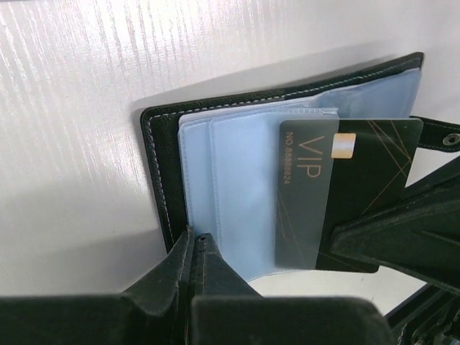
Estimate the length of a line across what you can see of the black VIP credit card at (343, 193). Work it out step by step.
Physical size ≈ 5.3 cm
Edge pixels: (277, 191), (400, 196)
Apparent size = sqrt((400 - 277)^2 + (196 - 191)^2) = 123 px
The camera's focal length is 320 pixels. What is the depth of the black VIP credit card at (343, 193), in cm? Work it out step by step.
Distance = focal length * physical size / apparent size = 320 * 5.3 / 123 = 13.8 cm
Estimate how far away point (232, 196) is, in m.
0.14
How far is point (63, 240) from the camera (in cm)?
12.4
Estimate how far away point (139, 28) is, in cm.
11.3
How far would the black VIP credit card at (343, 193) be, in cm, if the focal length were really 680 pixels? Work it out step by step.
Distance = focal length * physical size / apparent size = 680 * 5.3 / 123 = 29.3 cm
